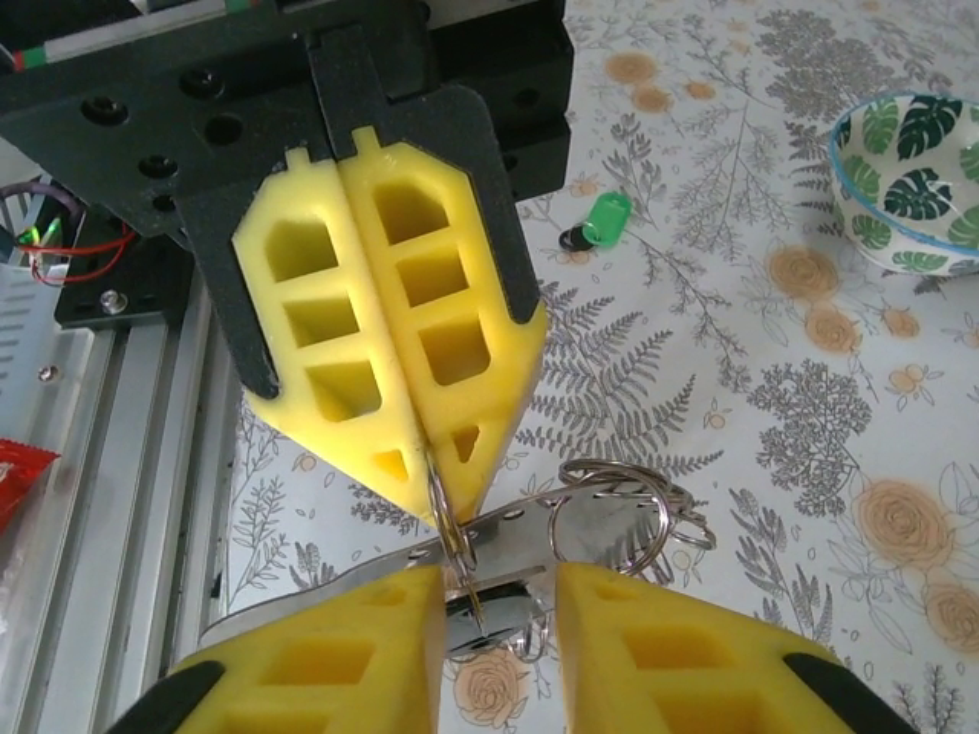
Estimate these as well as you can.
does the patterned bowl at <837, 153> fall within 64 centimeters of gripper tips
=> yes
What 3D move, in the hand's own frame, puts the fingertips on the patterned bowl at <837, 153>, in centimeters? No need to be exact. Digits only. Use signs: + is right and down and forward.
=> (19, -4, 27)
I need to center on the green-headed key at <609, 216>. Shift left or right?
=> right
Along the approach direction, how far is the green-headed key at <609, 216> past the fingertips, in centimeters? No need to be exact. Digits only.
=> 30
